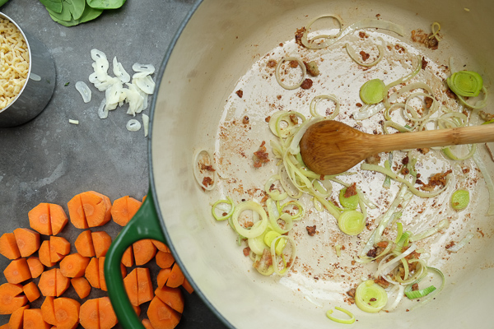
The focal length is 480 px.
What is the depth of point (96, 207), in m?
0.378
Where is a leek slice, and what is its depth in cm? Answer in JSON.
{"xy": [465, 83], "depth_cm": 37.2}
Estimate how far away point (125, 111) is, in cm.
39.2
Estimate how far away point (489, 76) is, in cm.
37.1
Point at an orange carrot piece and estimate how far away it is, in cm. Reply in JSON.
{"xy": [132, 287], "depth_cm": 38.2}
